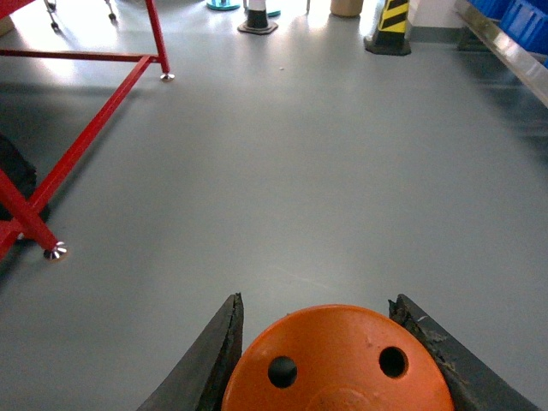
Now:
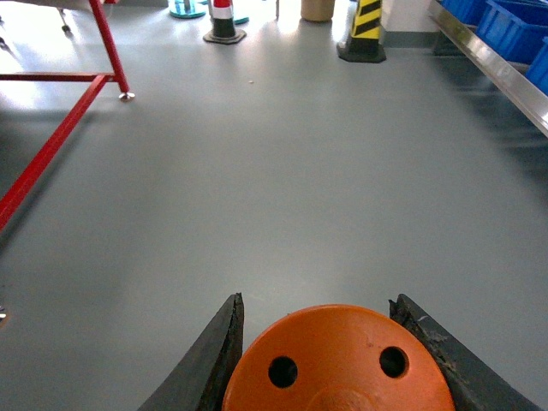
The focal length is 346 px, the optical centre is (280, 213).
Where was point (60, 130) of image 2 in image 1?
[109, 103]
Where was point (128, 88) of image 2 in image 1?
[168, 69]
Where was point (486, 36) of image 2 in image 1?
[509, 29]
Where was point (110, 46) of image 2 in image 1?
[157, 29]
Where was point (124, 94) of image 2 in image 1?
[165, 75]
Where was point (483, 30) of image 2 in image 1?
[506, 23]
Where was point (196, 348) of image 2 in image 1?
on the gripper
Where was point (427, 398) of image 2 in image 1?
on the gripper
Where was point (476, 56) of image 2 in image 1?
[498, 49]
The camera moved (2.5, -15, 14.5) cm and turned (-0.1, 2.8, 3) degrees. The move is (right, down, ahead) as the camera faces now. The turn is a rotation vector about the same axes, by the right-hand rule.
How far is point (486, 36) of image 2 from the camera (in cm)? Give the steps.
Match in image 1: (509, 29)
Lens distortion: small
Without the rotation = (509, 29) rotated by (0.1, -2.8, -3) degrees = (476, 23)
Parallax in y = 23 - 36 = -13 px
Pixels from centre = 23 - 213 = -190 px
Depth = (focal length * move down - pixels from centre * move ahead) / parallax = (346 * (-15) - (-190) * 14.5) / (-13) = (-5190 - (-2755)) / (-13) = -2435 / (-13) = 187.3 cm
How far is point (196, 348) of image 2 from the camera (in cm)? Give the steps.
Match in image 1: it moves with the camera, so can't triangulate
Estimated depth ~ 6.5 cm
